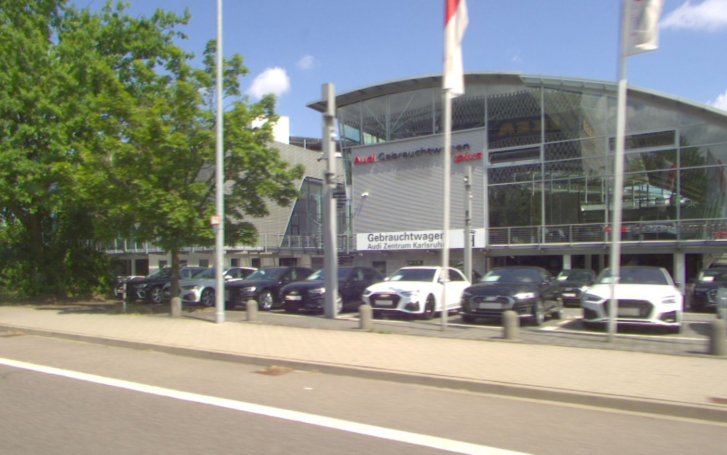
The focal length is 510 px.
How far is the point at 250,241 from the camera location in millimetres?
14966

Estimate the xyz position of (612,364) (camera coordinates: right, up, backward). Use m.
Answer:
(3.40, -1.79, -6.94)

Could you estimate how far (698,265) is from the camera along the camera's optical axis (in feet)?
160

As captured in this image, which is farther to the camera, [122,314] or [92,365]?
[122,314]

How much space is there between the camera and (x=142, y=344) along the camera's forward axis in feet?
31.2

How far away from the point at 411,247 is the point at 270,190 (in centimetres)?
1603

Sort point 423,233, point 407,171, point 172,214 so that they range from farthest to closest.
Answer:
point 407,171
point 423,233
point 172,214

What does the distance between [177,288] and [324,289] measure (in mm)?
4896

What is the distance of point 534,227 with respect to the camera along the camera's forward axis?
30.1 m

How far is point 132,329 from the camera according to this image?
1101cm

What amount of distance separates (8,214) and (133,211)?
35.1 feet

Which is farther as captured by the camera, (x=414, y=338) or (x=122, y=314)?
(x=122, y=314)

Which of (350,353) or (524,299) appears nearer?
(350,353)

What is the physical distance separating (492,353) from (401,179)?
24075 mm

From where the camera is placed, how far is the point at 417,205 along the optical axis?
101 ft

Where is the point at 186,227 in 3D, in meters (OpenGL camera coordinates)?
(-4.87, 0.01, -14.00)

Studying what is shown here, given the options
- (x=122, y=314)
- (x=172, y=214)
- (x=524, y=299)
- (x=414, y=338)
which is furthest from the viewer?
(x=122, y=314)

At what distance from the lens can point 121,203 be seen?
42.4 feet

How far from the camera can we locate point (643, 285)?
11214mm

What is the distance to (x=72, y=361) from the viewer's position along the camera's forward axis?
8.11 metres

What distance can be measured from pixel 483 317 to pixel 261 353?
5573mm

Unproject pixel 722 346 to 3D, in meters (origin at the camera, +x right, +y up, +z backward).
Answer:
(5.05, -1.61, -7.23)

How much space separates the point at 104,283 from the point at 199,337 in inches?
575
